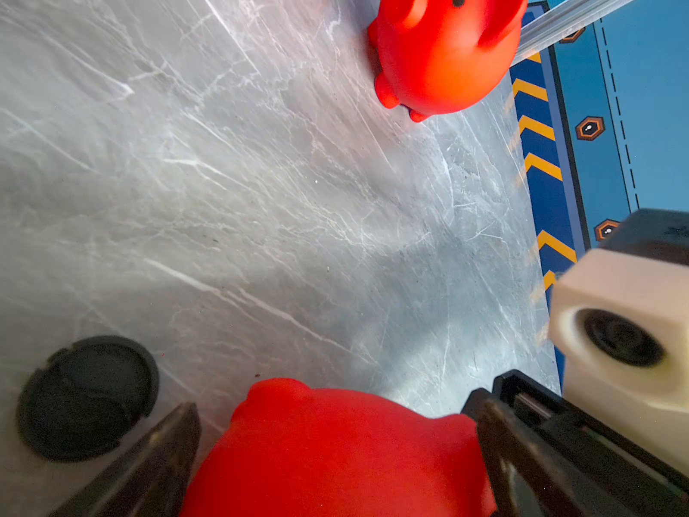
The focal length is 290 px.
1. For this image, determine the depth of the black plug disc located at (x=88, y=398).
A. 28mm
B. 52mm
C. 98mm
C.
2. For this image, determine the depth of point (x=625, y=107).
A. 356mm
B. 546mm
B.
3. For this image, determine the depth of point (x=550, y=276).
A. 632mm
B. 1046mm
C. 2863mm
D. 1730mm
A.
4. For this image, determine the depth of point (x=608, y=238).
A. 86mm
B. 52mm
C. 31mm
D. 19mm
A.
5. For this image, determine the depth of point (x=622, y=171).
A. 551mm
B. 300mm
A.
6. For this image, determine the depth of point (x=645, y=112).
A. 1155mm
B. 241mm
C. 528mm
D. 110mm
C.
